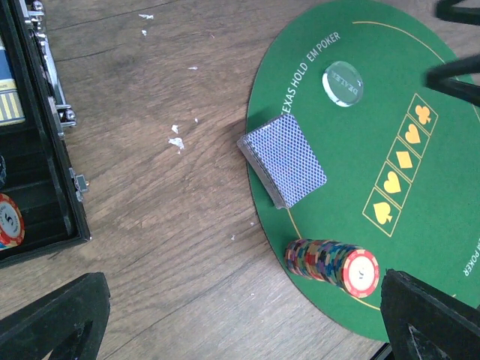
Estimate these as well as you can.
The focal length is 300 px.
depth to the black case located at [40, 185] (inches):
9.0
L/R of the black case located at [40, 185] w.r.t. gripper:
left
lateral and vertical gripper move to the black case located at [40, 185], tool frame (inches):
left by 6.3 and down by 1.1
